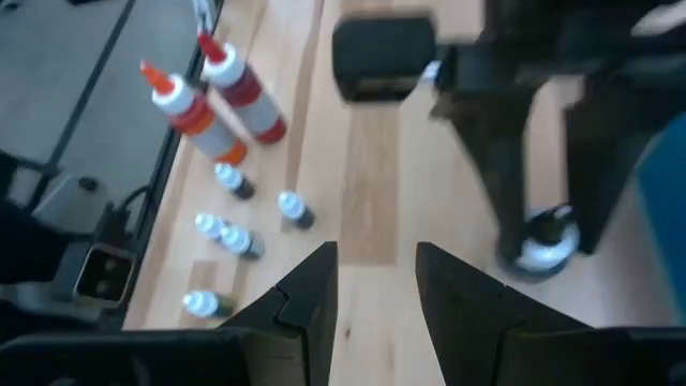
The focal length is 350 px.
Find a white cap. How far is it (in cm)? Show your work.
Pixel: (292, 205)
Edge pixels: (280, 194), (301, 216)
Apparent size = sqrt((301 - 280)^2 + (216 - 194)^2) = 30 px
Physical size: about 2.4 cm
Distance = focal length * physical size / apparent size = 350 * 2.4 / 30 = 28.0 cm
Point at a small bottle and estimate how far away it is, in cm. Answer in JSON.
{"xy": [232, 178], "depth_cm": 29.0}
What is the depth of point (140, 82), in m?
1.79
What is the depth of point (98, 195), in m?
1.52
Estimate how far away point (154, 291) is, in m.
0.30
